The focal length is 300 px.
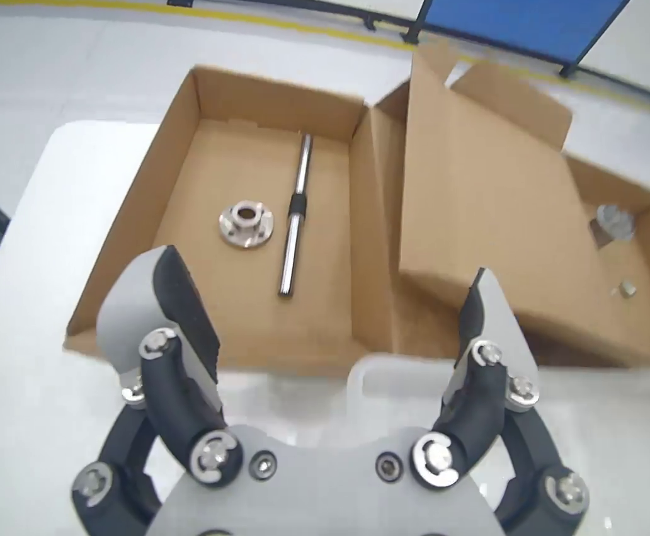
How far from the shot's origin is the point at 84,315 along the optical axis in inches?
7.76

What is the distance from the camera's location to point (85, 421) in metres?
0.222

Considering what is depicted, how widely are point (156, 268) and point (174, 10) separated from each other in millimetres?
2123

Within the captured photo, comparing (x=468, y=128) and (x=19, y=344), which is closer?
(x=19, y=344)

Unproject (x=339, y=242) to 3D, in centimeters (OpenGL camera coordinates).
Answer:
(1.6, 3.0, -34.4)

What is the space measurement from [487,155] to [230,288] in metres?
0.315

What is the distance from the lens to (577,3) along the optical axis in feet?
5.453

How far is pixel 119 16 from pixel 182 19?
0.323 m

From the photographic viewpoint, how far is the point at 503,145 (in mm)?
358

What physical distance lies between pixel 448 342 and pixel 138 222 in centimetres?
28.5

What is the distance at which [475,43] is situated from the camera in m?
1.921

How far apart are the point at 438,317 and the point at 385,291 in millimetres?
49

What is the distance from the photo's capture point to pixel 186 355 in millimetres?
84

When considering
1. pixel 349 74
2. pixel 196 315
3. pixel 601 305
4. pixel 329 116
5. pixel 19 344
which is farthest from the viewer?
pixel 349 74

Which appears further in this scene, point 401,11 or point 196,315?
point 401,11

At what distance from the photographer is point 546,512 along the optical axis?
65mm

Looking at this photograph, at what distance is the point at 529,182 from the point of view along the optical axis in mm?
344

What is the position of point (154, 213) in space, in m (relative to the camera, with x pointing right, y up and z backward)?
(-0.168, 0.054, -0.285)

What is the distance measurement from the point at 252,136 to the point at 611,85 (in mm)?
3426

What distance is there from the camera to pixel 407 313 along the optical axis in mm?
245

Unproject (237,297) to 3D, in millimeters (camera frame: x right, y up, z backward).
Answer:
(-85, -29, -290)

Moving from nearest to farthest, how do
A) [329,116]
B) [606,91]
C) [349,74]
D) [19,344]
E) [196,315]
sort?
[196,315] < [19,344] < [329,116] < [349,74] < [606,91]

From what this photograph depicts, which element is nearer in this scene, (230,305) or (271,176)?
(230,305)
